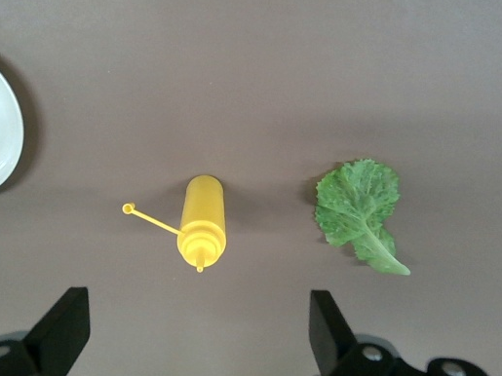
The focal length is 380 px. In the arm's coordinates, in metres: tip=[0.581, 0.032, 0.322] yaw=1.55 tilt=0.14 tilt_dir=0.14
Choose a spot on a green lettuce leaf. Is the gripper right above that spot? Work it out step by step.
Green lettuce leaf: at (358, 194)
Going straight down, the gripper lands at: (210, 144)
Error right in the image ≈ 0.187 m
Error up in the image ≈ -0.065 m
Image right, in the arm's axes = (cos(yaw), sin(yaw)) = (cos(1.55), sin(1.55)) = (0.021, 1.000)
Image up, in the arm's axes = (-sin(yaw), cos(yaw)) = (-1.000, 0.021)
Move = error right × image right + error up × image up = 0.187 × (0.021, 1.000) + (-0.065) × (-1.000, 0.021) = (0.069, 0.186) m
Goal = tip + move = (0.581, 0.032) + (0.069, 0.186) = (0.650, 0.218) m
Length of the move = √(0.069² + 0.186²) = 0.198 m
Lined up (within 0.02 m)? 0.198 ≥ 0.02, so no
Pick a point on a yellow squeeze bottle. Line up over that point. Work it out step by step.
Yellow squeeze bottle: at (202, 240)
Going straight down, the gripper lands at: (210, 144)
Error right in the image ≈ -0.007 m
Error up in the image ≈ -0.059 m
Image right, in the arm's axes = (cos(yaw), sin(yaw)) = (cos(1.55), sin(1.55)) = (0.021, 1.000)
Image up, in the arm's axes = (-sin(yaw), cos(yaw)) = (-1.000, 0.021)
Move = error right × image right + error up × image up = -0.007 × (0.021, 1.000) + (-0.059) × (-1.000, 0.021) = (0.059, -0.008) m
Goal = tip + move = (0.581, 0.032) + (0.059, -0.008) = (0.640, 0.024) m
Length of the move = √(0.059² + (-0.008)²) = 0.060 m
Lined up before the move (within 0.02 m)? 0.060 ≥ 0.02, so no
